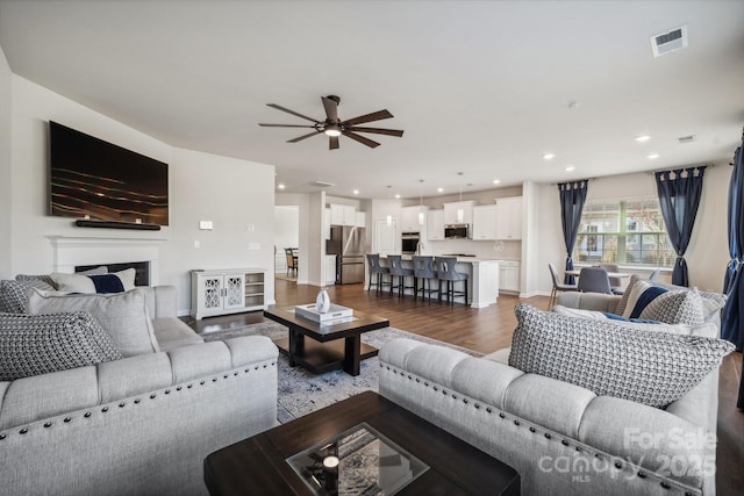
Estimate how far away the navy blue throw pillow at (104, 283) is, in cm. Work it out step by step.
Edge pixels: (88, 275), (124, 291)
Actual span ~ 30.6 cm
Span in the image = sqrt((124 - 88)**2 + (291 - 275)**2) = 39 px
Focal length ~ 320 px
Distance from the camera = focal length * actual span / span in the image = 320 * 30.6 / 39 = 251.1 cm
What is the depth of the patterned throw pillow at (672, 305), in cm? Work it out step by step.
Edge pixels: (640, 314), (705, 320)
Actual span ~ 30.5 cm
Span in the image = sqrt((705 - 640)**2 + (320 - 314)**2) = 65 px
Distance from the camera = focal length * actual span / span in the image = 320 * 30.5 / 65 = 150.2 cm
